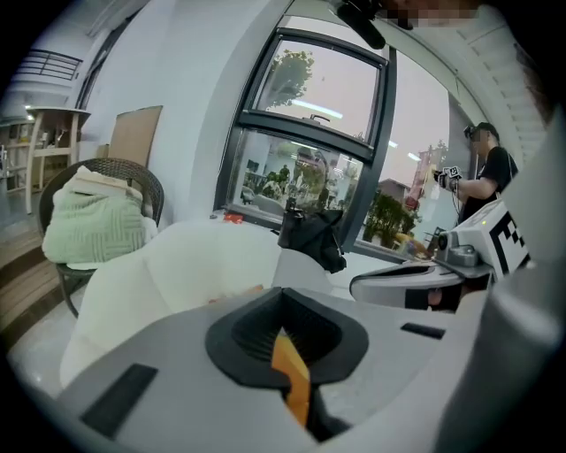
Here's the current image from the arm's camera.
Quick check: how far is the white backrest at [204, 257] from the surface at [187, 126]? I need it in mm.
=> 604 mm
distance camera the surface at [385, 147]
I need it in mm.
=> 651 mm
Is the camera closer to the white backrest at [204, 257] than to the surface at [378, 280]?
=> nope
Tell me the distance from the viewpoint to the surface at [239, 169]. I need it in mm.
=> 915 mm
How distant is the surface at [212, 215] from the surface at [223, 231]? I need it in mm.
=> 431 mm
